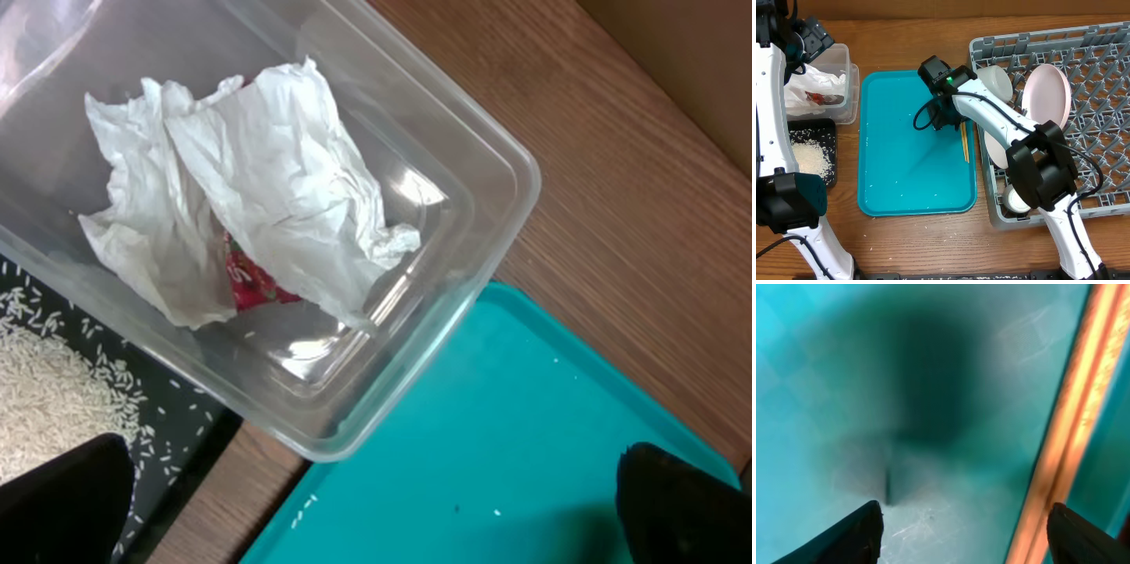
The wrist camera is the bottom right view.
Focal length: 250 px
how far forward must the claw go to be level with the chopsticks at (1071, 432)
~13 mm
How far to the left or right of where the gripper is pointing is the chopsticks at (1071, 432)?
right by 40 mm
